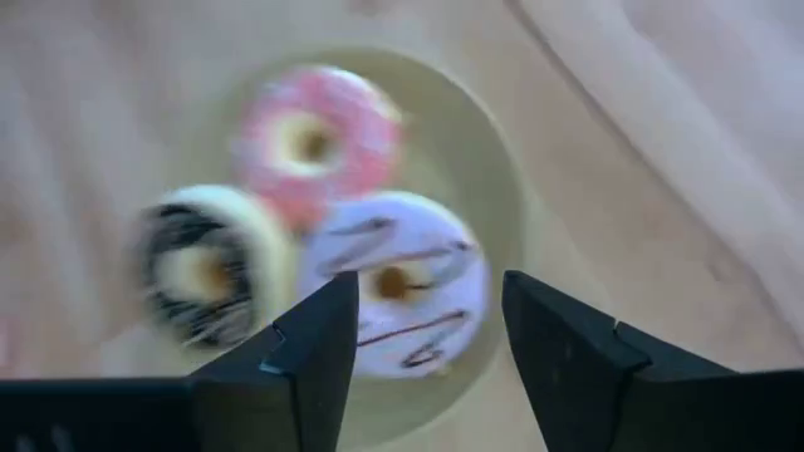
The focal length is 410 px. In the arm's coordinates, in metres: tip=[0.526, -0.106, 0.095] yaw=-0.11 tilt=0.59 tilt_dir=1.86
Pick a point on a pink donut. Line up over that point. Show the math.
Pink donut: at (322, 126)
Spot straight below the gripper: (463, 294)
Offset right in the picture ≈ -0.067 m
Offset up in the picture ≈ 0.082 m
Picture right, in the arm's axes = (cos(yaw), sin(yaw)) = (cos(-0.11), sin(-0.11)) = (0.994, -0.110)
Picture up, in the arm's axes = (-sin(yaw), cos(yaw)) = (0.110, 0.994)
Move = offset right × picture right + offset up × picture up = -0.067 × (0.994, -0.110) + 0.082 × (0.110, 0.994) = (-0.058, 0.089) m
New position = tip + move = (0.526, -0.106) + (-0.058, 0.089) = (0.468, -0.017) m
Length of the move = √((-0.058)² + 0.089²) = 0.106 m
Lined up before the move (within 0.02 m)? 0.106 ≥ 0.02, so no
